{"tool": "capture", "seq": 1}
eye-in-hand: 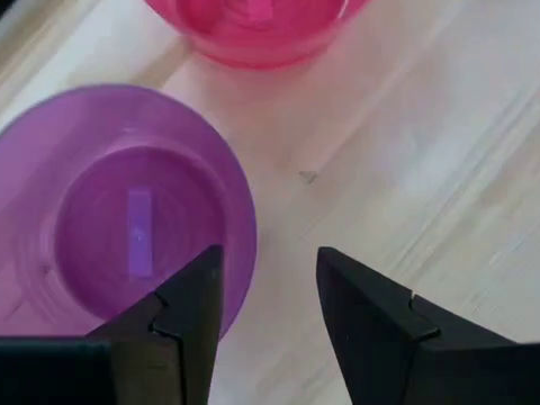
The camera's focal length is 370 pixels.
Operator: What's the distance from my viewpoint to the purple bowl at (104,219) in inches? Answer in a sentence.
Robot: Its depth is about 6.8 inches.
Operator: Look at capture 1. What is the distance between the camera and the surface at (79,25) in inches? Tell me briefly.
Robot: Maybe 7.6 inches.
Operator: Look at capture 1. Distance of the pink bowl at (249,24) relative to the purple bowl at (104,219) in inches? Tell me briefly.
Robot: Just about 4.9 inches.
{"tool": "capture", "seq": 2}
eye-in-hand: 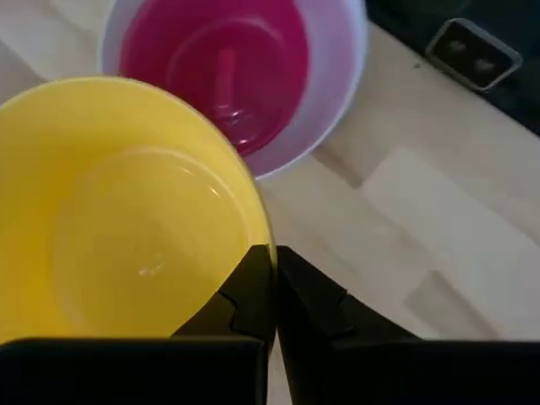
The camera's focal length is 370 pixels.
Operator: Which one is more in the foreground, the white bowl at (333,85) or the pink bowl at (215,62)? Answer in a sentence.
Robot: The white bowl is nearer.
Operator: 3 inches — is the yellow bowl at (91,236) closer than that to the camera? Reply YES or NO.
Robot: NO.
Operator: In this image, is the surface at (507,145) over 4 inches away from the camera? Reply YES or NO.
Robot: YES.
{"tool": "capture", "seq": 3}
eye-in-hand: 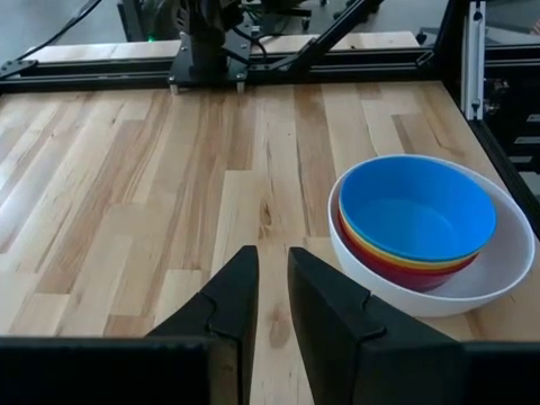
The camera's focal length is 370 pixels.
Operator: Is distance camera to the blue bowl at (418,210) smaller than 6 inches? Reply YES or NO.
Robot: NO.
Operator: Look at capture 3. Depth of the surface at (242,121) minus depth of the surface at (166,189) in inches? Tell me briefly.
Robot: 4.0 inches farther.
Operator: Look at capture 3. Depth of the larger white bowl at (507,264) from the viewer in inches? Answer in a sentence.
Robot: The larger white bowl at (507,264) sits about 11.9 inches away.
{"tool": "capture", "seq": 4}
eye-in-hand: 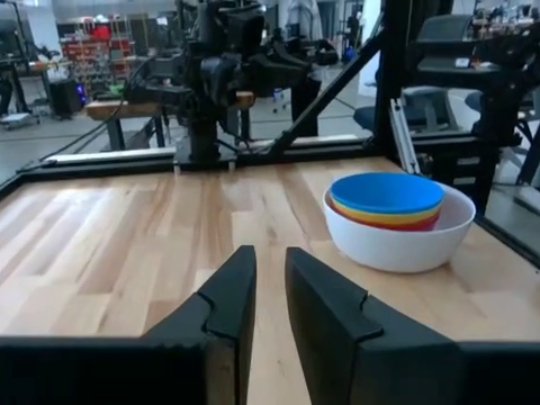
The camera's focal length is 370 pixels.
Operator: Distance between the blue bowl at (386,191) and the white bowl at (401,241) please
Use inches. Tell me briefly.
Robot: ~4.6 inches
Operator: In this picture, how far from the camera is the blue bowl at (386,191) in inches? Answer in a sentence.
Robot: The camera is 18.9 inches from the blue bowl at (386,191).
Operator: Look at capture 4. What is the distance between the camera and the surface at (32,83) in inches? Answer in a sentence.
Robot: Its depth is about 177.0 inches.
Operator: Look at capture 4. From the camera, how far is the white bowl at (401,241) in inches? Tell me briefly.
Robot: Somewhere near 14.8 inches.
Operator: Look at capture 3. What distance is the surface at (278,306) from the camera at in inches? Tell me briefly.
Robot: 12.8 inches.
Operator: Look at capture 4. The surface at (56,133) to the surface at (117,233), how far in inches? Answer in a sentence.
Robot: The distance is about 181.3 inches.
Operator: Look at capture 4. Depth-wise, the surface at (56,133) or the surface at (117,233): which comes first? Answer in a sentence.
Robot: I'd say the surface at (117,233).
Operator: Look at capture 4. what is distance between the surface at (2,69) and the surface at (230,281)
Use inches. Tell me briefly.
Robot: Close to 215.6 inches.
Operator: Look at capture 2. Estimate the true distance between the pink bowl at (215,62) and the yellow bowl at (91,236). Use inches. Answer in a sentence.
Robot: It's about 6.5 inches.
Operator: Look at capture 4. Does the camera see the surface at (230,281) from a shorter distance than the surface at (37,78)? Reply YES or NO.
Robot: YES.
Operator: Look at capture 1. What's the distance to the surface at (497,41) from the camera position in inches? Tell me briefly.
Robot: About 7.4 inches.
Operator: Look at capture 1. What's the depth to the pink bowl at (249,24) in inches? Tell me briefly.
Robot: Somewhere near 7.5 inches.
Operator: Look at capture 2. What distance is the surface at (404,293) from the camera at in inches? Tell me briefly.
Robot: Depth: 9.8 inches.
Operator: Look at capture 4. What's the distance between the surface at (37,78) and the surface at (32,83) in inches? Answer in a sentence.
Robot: They're about 4.0 inches apart.
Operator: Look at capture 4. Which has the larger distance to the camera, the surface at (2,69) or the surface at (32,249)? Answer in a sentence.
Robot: That's the surface at (2,69).
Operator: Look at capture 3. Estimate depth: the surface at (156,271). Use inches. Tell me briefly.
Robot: 13.8 inches from the camera.
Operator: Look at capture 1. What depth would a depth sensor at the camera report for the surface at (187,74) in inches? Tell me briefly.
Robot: Around 7.5 inches.
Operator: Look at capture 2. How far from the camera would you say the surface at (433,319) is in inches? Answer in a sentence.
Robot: It's roughly 9.6 inches from the lens.
